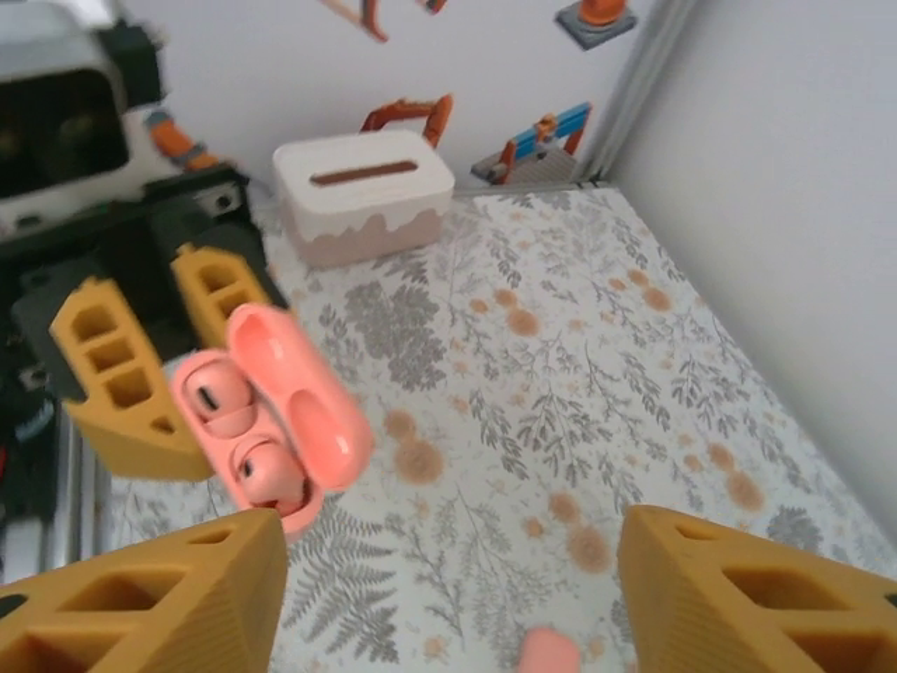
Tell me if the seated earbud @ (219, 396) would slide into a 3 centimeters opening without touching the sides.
yes

